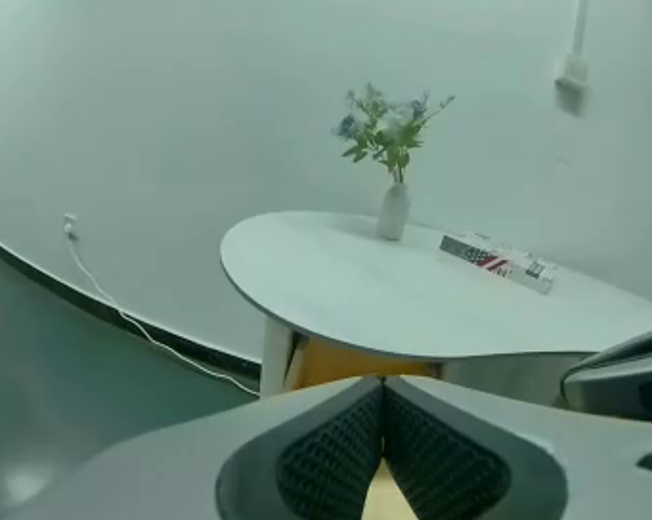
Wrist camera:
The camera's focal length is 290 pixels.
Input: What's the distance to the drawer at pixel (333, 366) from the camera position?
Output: About 0.466 m
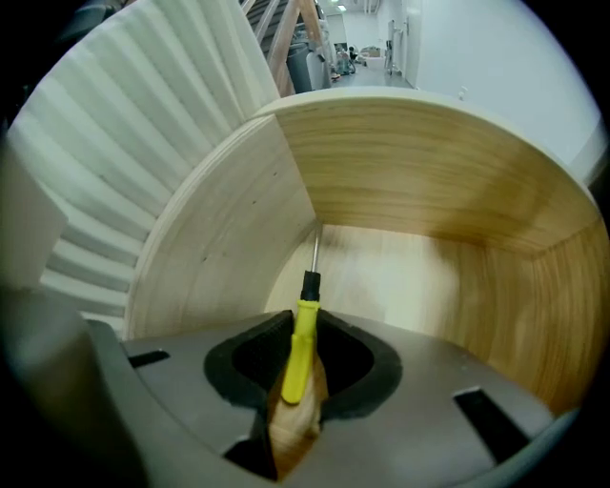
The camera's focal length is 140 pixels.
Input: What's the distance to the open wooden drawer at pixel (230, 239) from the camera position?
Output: About 0.068 m
